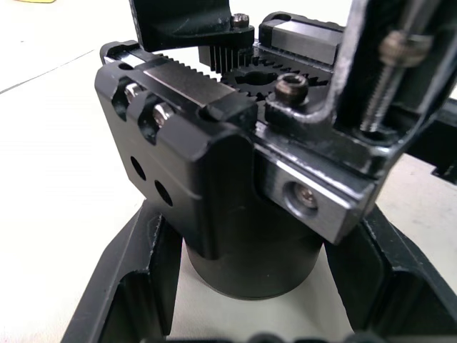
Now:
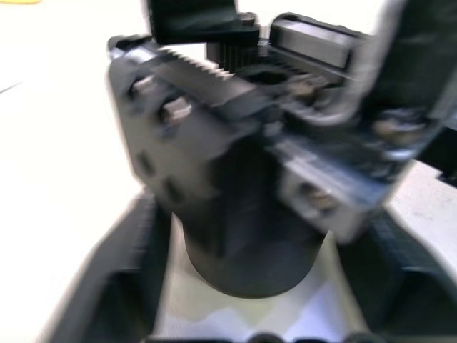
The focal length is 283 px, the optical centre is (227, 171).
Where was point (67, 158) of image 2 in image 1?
[72, 152]
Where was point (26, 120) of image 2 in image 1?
[34, 114]
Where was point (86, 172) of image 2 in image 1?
[89, 167]
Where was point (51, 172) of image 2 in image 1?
[56, 166]
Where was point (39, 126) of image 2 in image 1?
[47, 121]
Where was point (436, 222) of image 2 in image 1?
[435, 231]
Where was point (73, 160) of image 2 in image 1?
[77, 155]
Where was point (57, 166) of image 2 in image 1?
[62, 160]
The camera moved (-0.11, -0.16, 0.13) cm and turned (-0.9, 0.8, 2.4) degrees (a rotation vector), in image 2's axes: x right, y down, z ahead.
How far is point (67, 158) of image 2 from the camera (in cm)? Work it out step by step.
Same point in image 1: (72, 152)
Lens distortion: small
Without the rotation = (72, 152) rotated by (0.9, -0.8, -2.4) degrees = (66, 154)
Shift in y = 154 - 158 = -4 px, too small to triangulate
Depth: about 13.5 cm
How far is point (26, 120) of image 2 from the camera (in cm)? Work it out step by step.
Same point in image 1: (34, 114)
Lens distortion: small
Without the rotation = (34, 114) rotated by (0.9, -0.8, -2.4) degrees = (25, 117)
Shift in y = 117 - 120 = -3 px, too small to triangulate
Depth: about 16.4 cm
